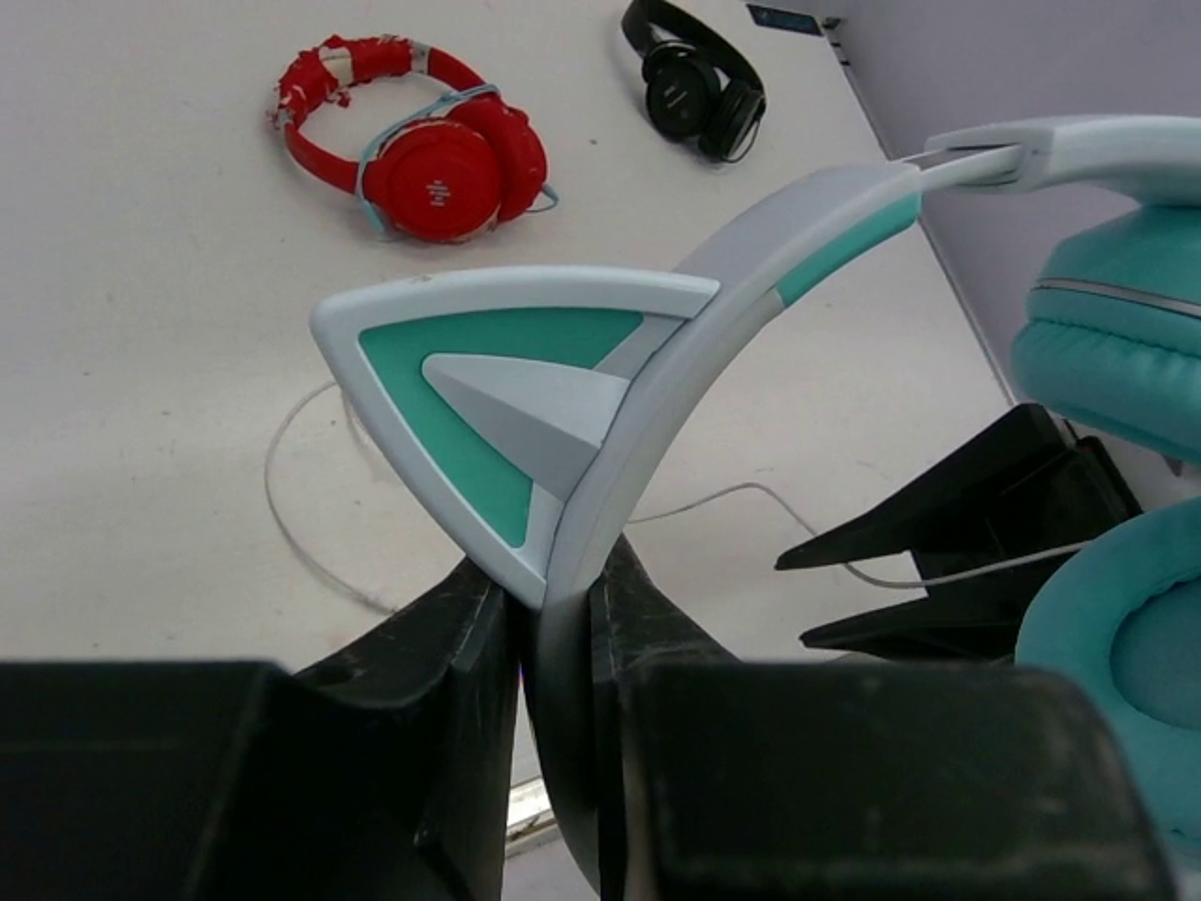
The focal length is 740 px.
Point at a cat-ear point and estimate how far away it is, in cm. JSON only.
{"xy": [498, 376], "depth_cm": 9.5}
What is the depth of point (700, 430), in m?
0.587
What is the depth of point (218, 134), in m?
0.511
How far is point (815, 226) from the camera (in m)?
0.093
